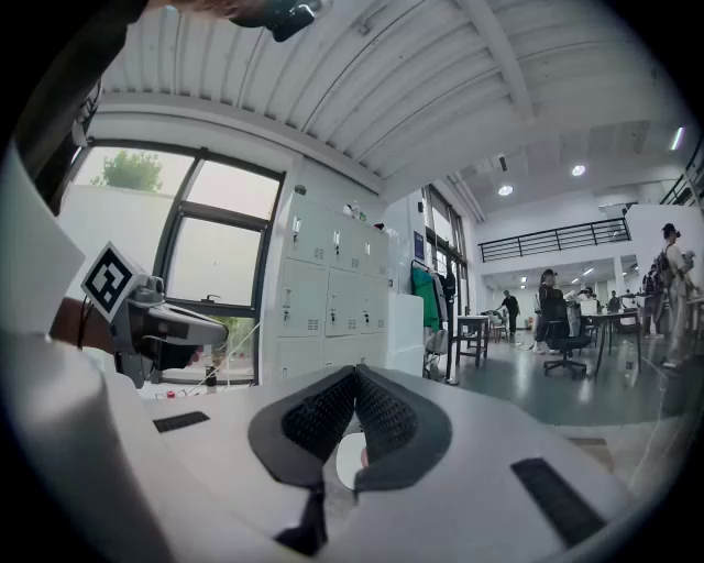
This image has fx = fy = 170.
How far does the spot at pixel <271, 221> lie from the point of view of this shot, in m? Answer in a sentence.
Looking through the camera, the spot at pixel <271, 221> is about 1.55 m away.
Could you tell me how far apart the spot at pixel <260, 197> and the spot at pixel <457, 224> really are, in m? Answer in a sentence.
In the real scene, the spot at pixel <260, 197> and the spot at pixel <457, 224> are separated by 6.02 m, point to point.
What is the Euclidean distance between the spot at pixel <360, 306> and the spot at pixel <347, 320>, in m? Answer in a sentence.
The estimated distance from the spot at pixel <347, 320> to the spot at pixel <360, 306> is 0.16 m.
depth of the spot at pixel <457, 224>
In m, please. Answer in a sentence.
Relative to the camera, the spot at pixel <457, 224> sits at a depth of 5.22 m.
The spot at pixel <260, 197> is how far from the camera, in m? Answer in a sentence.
By my estimate, the spot at pixel <260, 197> is 1.51 m from the camera.
